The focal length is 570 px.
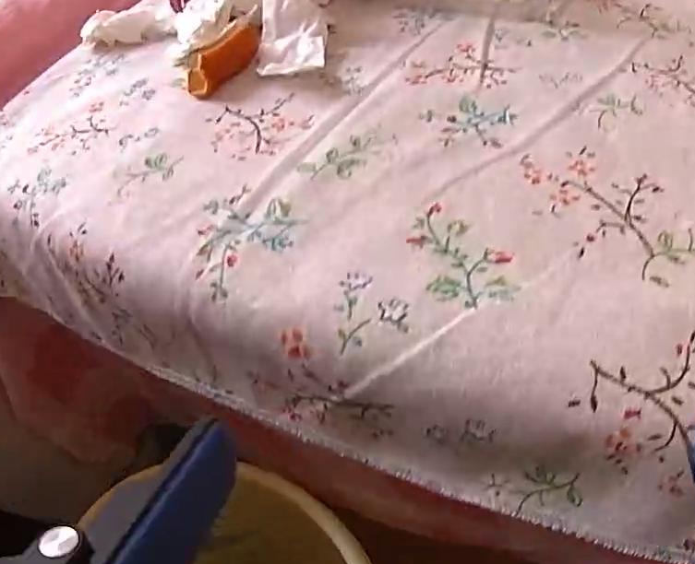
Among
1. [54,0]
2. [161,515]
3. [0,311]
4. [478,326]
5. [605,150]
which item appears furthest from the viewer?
[54,0]

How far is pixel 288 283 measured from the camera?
0.186 m

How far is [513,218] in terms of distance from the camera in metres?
0.192

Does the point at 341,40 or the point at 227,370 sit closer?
the point at 227,370

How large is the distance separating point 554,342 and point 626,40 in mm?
219

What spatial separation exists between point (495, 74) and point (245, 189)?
0.134 m

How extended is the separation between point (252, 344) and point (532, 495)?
0.344 ft

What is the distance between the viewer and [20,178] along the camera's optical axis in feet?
0.852

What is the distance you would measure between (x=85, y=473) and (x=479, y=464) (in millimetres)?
412

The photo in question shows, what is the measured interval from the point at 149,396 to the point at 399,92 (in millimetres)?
335

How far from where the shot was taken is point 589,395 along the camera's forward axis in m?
0.142

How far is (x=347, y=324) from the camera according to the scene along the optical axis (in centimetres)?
17.2

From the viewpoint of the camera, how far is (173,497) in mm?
87

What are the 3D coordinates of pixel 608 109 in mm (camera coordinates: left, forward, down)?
(-116, 229, -79)

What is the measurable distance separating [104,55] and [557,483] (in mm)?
368

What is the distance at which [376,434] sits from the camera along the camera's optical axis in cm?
18.8

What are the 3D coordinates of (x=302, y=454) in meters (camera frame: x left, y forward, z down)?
(0.028, 0.316, 0.098)

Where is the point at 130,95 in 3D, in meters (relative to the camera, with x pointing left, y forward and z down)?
(0.129, 0.299, -0.104)

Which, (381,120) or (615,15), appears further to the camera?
(615,15)

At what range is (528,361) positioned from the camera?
0.152 m

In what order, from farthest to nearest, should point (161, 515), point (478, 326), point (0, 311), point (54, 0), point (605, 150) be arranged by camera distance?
point (54, 0)
point (0, 311)
point (605, 150)
point (478, 326)
point (161, 515)

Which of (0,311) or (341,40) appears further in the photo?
(0,311)

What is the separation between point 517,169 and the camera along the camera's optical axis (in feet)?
0.688
